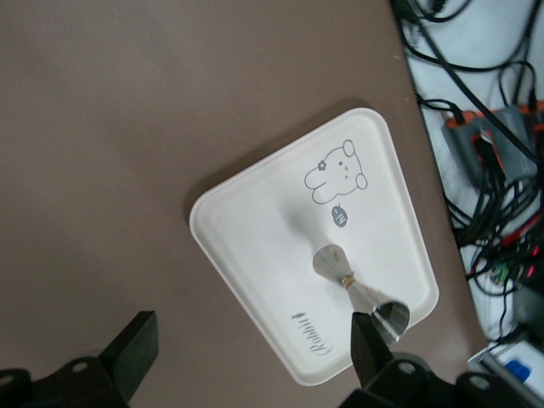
> Any tray in view? Yes or no?
Yes.
> How far does point x=231, y=204 lie from the point of view of this shot?
Approx. 12.7 inches.
